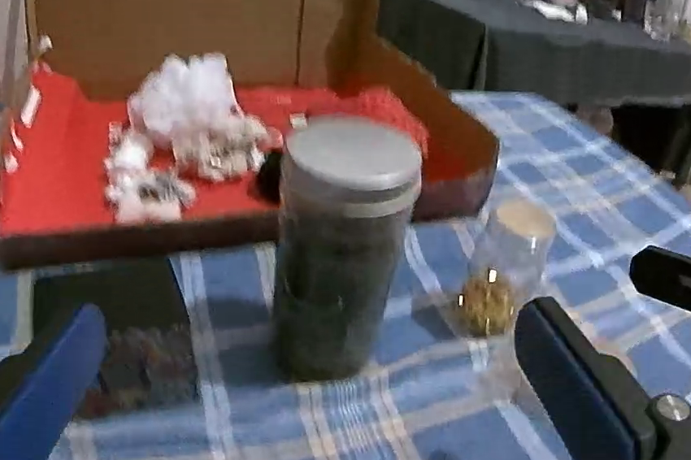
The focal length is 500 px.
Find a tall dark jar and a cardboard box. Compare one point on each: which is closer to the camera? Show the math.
Tall dark jar: at (341, 246), depth ≈ 19.7 cm
Cardboard box: at (439, 123), depth ≈ 42.4 cm
Depths: 19.7 < 42.4
Answer: tall dark jar
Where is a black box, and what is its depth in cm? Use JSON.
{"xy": [137, 344], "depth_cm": 18.9}
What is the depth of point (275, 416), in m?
0.22
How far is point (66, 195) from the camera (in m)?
0.34
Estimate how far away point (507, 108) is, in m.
0.60
